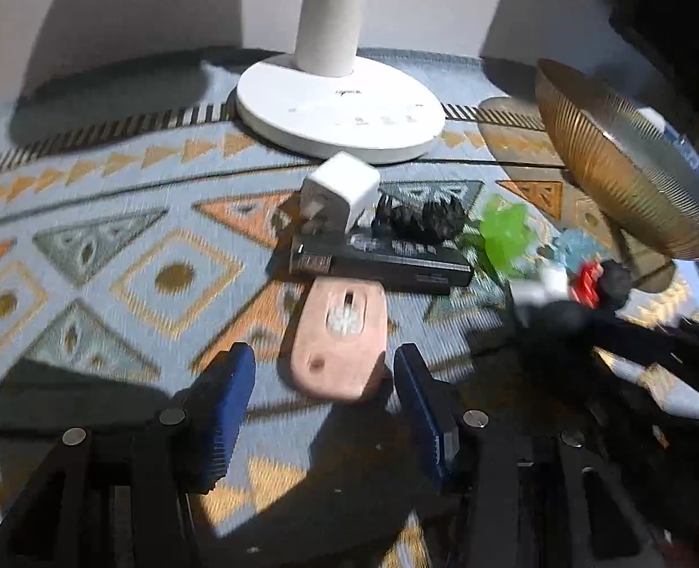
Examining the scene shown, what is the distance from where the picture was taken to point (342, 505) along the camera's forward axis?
0.335 ft

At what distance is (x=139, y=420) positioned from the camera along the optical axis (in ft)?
0.335

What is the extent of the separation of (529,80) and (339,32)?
1.003 feet

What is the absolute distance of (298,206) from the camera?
17.2 cm

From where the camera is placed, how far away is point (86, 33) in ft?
0.568

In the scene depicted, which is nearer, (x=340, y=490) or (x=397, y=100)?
(x=340, y=490)

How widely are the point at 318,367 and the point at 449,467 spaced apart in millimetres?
62

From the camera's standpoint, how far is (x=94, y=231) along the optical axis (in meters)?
0.139

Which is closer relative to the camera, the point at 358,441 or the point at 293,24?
the point at 358,441

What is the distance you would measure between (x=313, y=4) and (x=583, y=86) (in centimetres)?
32.4

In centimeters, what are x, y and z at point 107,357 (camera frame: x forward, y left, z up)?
(11.0, 9.5, -3.1)

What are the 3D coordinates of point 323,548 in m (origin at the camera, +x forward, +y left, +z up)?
(0.092, 0.006, -0.091)

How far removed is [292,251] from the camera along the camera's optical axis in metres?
0.141

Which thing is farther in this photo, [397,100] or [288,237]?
[397,100]

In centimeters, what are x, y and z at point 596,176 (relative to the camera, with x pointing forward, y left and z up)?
(19.6, -18.3, 7.4)

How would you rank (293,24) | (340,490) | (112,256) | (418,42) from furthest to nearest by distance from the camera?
(418,42) → (293,24) → (112,256) → (340,490)

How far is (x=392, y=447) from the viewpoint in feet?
0.385

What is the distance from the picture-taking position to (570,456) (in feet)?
0.204

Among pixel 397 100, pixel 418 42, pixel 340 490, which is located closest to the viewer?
pixel 340 490

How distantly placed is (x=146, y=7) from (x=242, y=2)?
0.086 metres

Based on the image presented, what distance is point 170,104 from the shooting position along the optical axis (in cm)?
20.6

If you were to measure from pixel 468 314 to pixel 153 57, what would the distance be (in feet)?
1.069

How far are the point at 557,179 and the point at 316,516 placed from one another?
297 mm
